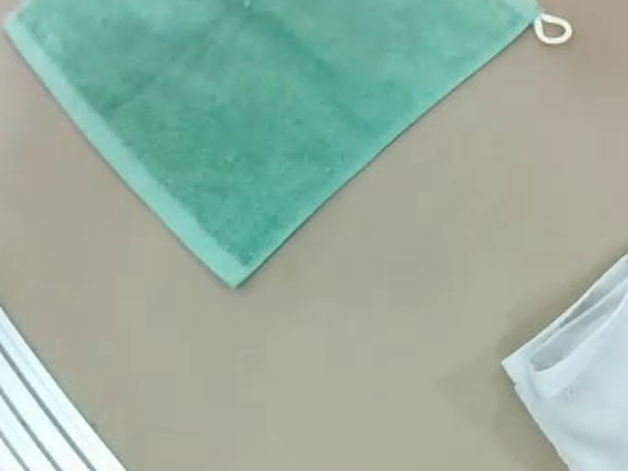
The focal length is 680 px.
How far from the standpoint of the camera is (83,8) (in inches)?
22.79

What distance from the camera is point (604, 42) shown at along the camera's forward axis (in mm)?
518

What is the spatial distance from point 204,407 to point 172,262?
0.111 meters

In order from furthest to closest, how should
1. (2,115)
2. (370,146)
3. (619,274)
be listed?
(2,115), (370,146), (619,274)

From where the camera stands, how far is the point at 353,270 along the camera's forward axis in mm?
498

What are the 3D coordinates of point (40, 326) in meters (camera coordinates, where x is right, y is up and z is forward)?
(-0.219, -0.067, 0.517)

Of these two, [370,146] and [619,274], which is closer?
[619,274]

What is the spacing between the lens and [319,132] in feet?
1.718

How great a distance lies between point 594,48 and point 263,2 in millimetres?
275

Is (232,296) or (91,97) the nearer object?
(232,296)

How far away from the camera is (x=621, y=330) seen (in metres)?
0.426

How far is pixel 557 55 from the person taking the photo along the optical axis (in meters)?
0.519

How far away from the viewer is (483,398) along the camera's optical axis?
46.7 centimetres

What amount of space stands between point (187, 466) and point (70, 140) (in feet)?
0.920

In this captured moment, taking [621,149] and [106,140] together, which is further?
[106,140]

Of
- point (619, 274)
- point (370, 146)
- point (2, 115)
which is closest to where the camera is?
point (619, 274)

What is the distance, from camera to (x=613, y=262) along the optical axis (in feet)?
1.571

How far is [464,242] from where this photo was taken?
494mm

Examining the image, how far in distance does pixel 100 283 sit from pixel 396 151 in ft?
0.814

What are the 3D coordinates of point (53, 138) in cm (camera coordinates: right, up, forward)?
(-22.0, 8.5, 55.3)

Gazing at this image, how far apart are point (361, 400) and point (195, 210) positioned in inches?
7.47

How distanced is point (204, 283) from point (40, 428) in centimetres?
28.1

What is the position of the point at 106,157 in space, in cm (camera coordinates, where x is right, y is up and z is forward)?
(-16.8, 6.6, 54.1)
